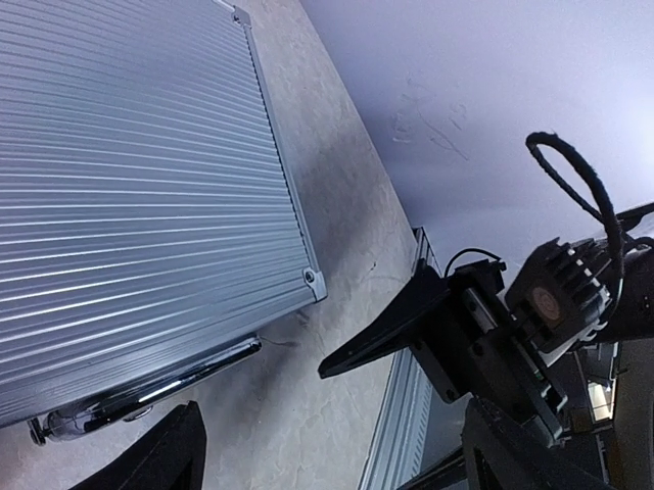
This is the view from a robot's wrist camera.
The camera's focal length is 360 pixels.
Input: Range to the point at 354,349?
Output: 17.4 centimeters
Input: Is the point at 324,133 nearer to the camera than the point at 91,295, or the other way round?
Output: the point at 91,295
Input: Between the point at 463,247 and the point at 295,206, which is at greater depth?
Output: the point at 463,247
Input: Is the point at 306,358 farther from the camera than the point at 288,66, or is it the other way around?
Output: the point at 288,66
